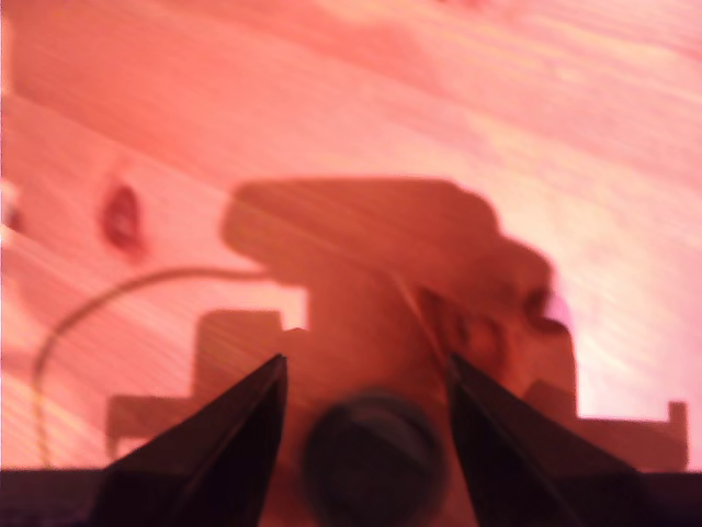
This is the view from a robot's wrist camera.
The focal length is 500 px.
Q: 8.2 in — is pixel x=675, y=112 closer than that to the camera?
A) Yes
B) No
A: A
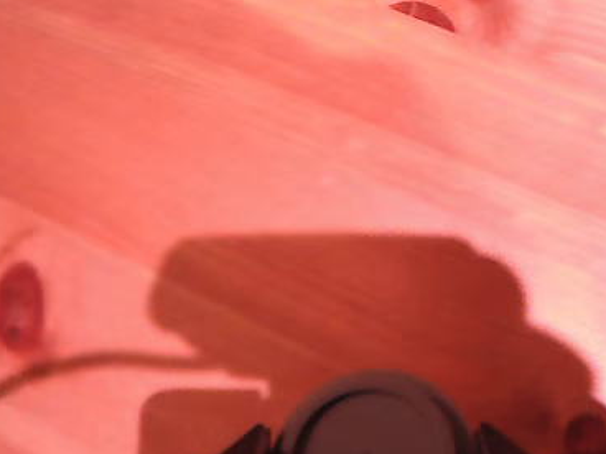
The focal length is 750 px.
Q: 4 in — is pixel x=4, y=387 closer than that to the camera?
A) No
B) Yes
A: A
